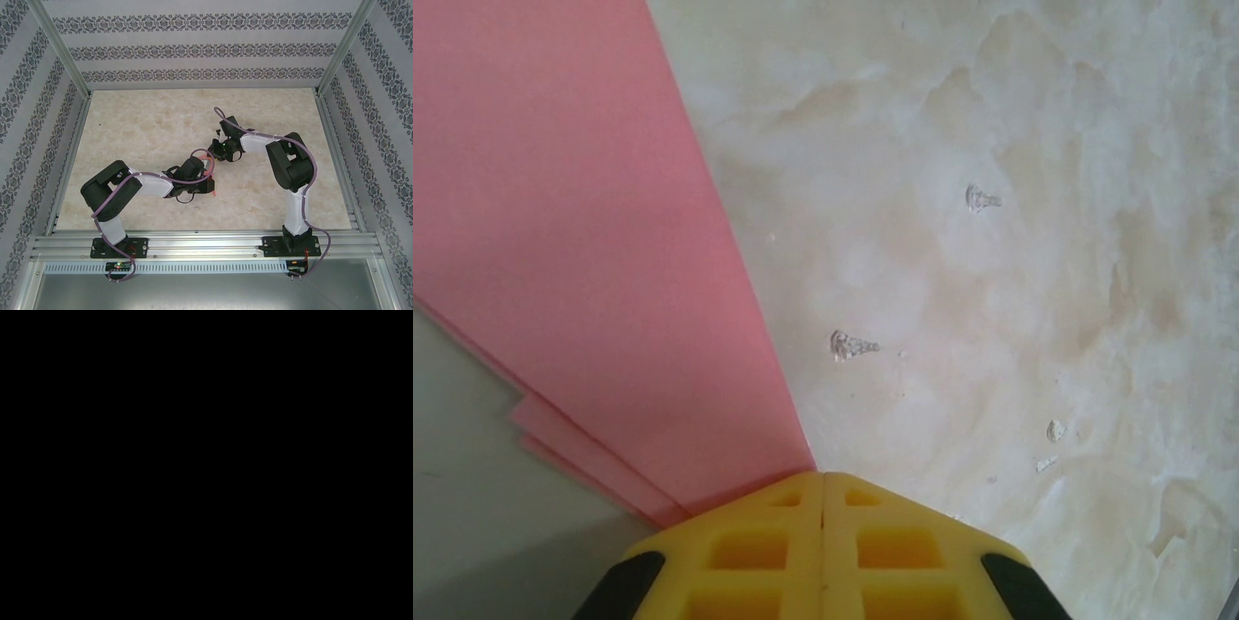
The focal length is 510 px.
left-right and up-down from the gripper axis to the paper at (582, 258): Left 3.4 centimeters, up 4.8 centimeters
